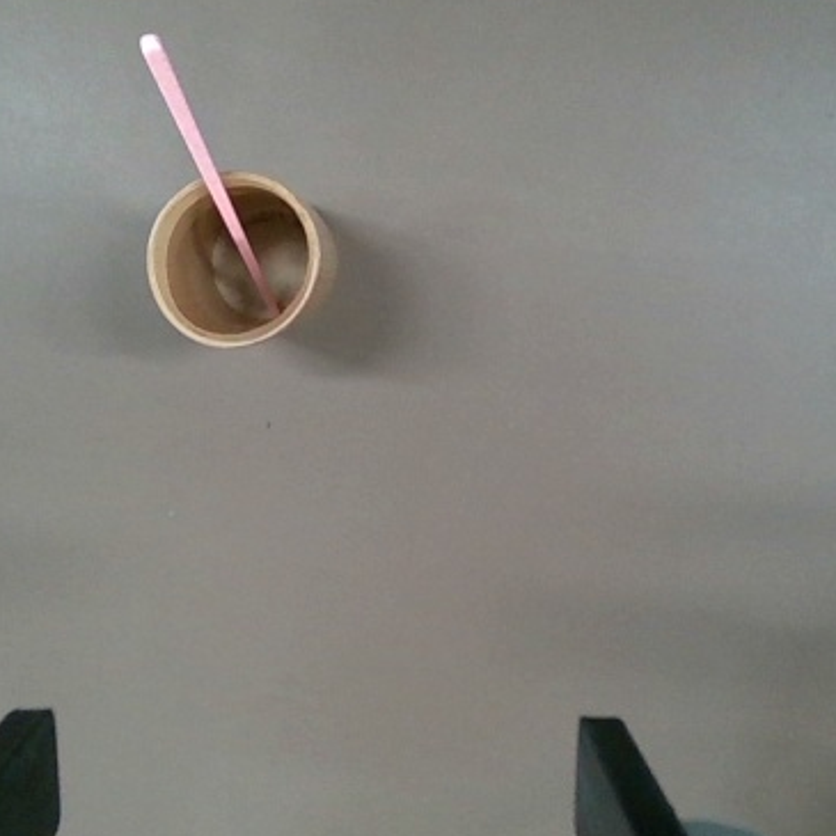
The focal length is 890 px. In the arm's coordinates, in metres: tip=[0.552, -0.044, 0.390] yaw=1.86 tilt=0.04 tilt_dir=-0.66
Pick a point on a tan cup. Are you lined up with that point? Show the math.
Tan cup: at (202, 285)
Going straight down, the gripper lands at: (379, 421)
Error right in the picture ≈ -0.095 m
Error up in the picture ≈ 0.086 m
Picture right, in the arm's axes = (cos(yaw), sin(yaw)) = (cos(1.86), sin(1.86)) = (-0.285, 0.958)
Picture up, in the arm's axes = (-sin(yaw), cos(yaw)) = (-0.958, -0.285)
Move = error right × picture right + error up × picture up = -0.095 × (-0.285, 0.958) + 0.086 × (-0.958, -0.285) = (-0.055, -0.116) m
New position = tip + move = (0.552, -0.044) + (-0.055, -0.116) = (0.497, -0.160) m
Length of the move = √((-0.055)² + (-0.116)²) = 0.128 m
Lined up (within 0.02 m)? 0.128 ≥ 0.02, so no
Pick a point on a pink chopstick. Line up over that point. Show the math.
Pink chopstick: at (156, 56)
Going straight down, the gripper lands at: (379, 421)
Error right in the picture ≈ -0.076 m
Error up in the picture ≈ 0.171 m
Picture right, in the arm's axes = (cos(yaw), sin(yaw)) = (cos(1.86), sin(1.86)) = (-0.285, 0.958)
Picture up, in the arm's axes = (-sin(yaw), cos(yaw)) = (-0.958, -0.285)
Move = error right × picture right + error up × picture up = -0.076 × (-0.285, 0.958) + 0.171 × (-0.958, -0.285) = (-0.142, -0.122) m
New position = tip + move = (0.552, -0.044) + (-0.142, -0.122) = (0.410, -0.166) m
Length of the move = √((-0.142)² + (-0.122)²) = 0.187 m
Lined up to begin with (within 0.02 m)? 0.187 ≥ 0.02, so no
